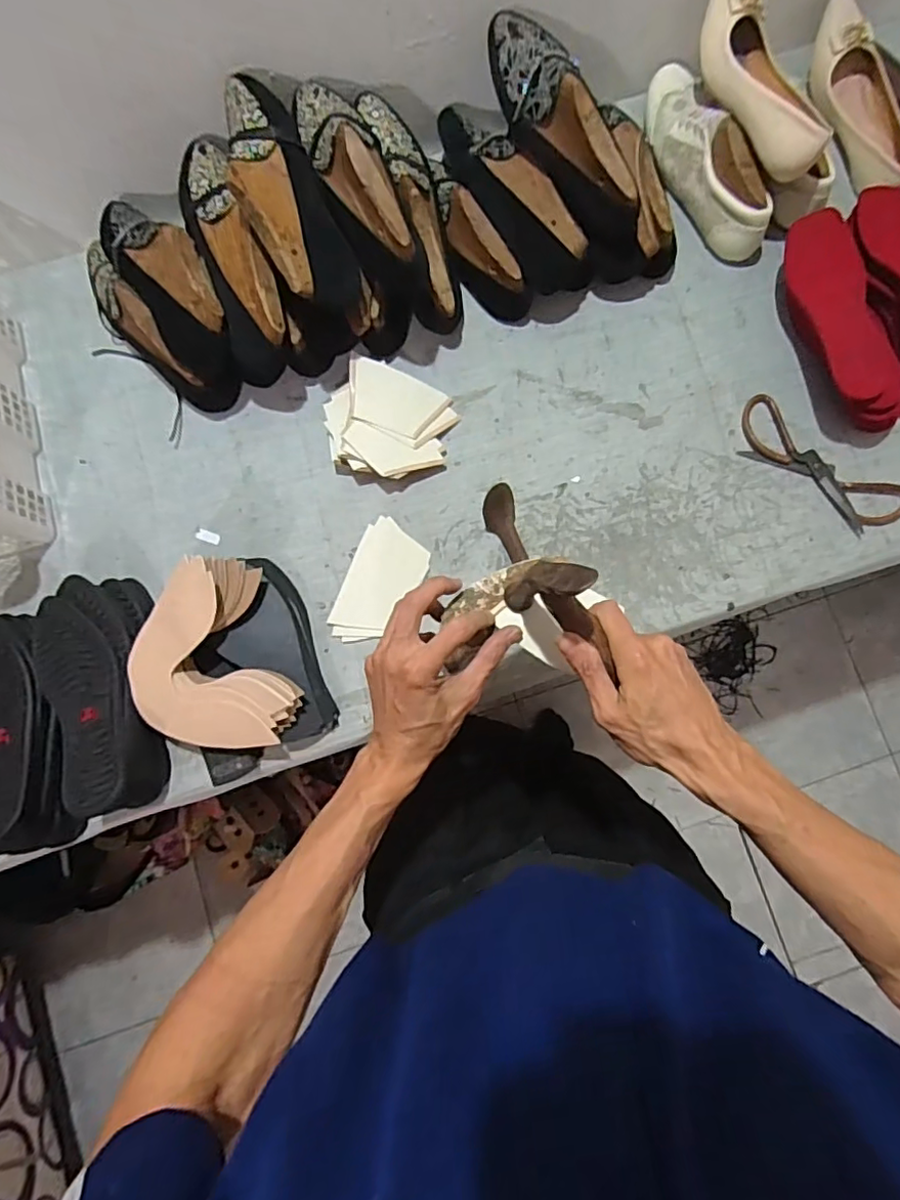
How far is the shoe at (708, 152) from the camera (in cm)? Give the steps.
Edge pixels: (658, 69), (754, 259)
True size parallel to the image plane ≈ 26.0 cm
Size in pixels = √((754 − 658)² + (259 − 69)²) = 213 px
Focal length ≈ 590 px
Distance from the camera = focal length × true size / size in pixels = 590 × 26.0 / 213 = 72.0 cm
